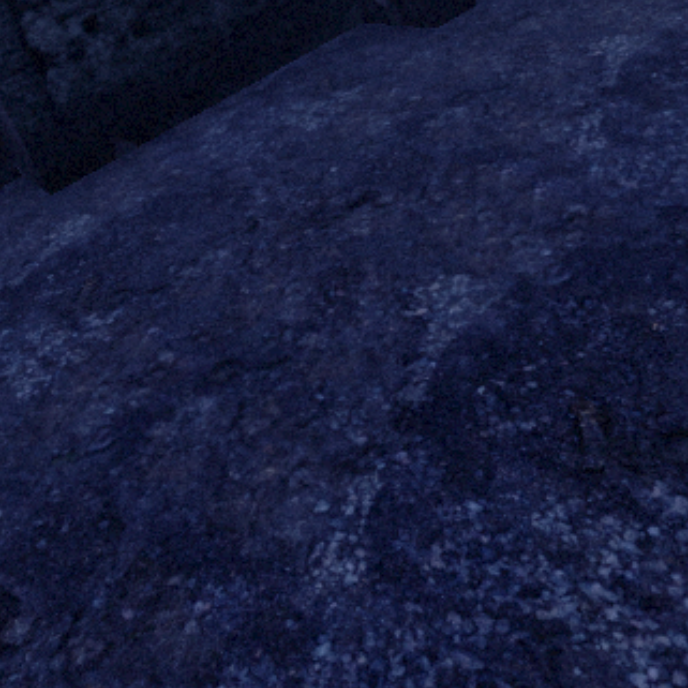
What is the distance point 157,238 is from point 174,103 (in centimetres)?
223

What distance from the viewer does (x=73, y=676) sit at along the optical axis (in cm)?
263

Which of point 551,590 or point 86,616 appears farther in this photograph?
point 86,616

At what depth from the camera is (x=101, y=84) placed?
19.4ft

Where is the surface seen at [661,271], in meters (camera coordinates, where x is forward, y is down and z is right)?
(3.66, -0.39, 1.55)

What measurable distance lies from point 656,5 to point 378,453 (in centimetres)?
524

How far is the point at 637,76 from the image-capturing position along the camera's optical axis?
17.3 ft

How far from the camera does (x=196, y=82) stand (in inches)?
258

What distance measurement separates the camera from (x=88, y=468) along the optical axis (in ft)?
11.2

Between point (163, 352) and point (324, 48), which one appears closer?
point (163, 352)

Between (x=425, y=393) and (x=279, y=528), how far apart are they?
94 cm

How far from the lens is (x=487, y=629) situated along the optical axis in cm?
253

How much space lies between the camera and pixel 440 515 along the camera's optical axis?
287 centimetres

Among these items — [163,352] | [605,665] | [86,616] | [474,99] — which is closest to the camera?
[605,665]

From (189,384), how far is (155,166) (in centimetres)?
306

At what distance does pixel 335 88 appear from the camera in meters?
6.39

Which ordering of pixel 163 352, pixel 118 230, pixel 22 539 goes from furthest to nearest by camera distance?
pixel 118 230 → pixel 163 352 → pixel 22 539

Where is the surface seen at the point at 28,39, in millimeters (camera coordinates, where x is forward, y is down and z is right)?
(5333, -2600, -2694)

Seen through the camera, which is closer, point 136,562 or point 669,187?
point 136,562

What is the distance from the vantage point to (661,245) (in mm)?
3807

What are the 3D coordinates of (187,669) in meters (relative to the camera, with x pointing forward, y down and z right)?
(2.58, 1.18, -0.59)

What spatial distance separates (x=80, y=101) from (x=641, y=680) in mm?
5807

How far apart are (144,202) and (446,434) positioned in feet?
11.5
